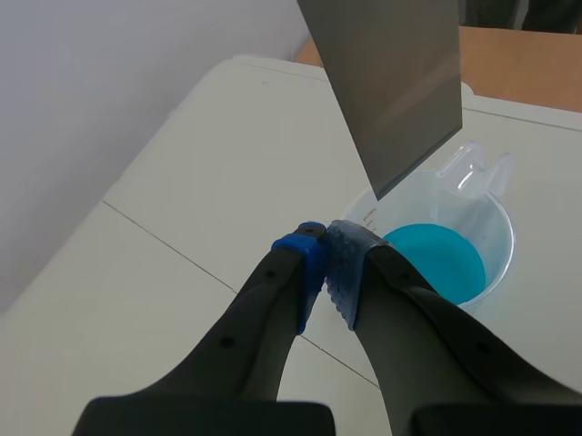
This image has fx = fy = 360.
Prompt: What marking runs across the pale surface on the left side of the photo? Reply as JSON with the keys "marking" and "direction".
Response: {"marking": "thin dark line", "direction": "diagonal"}

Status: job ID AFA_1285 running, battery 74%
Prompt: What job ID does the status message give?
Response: AFA_1285

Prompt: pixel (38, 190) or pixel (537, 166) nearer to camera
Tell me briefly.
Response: Pixel (537, 166), I think.

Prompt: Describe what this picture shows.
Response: A black gripper with blue on its fingertips is held above a white surface, near a clear container with something bright blue in it and a flat grey panel.

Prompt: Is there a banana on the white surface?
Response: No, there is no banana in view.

